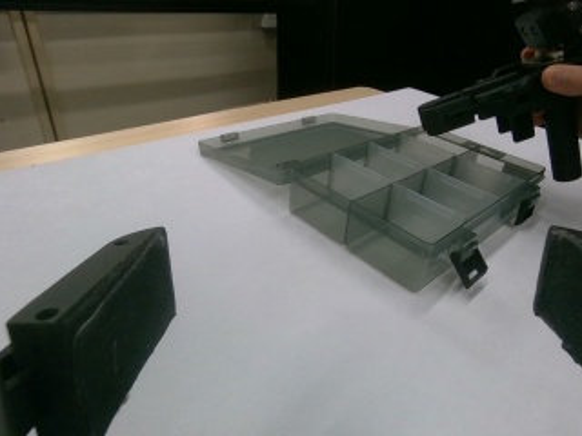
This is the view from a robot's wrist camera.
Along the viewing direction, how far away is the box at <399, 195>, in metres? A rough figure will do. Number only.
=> 0.29
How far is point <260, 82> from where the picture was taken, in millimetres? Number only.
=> 1995
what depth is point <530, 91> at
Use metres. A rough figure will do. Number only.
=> 0.30
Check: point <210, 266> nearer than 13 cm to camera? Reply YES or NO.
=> NO
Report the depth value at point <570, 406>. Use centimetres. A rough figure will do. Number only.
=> 19
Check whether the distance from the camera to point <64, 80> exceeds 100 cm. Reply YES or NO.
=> YES
